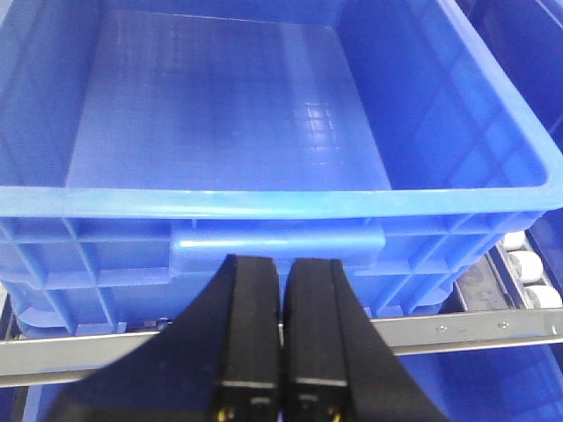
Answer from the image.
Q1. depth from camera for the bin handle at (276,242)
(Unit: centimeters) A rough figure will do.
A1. about 22 cm

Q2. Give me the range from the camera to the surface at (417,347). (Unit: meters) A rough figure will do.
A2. about 0.35 m

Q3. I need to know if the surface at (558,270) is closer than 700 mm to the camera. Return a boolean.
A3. true

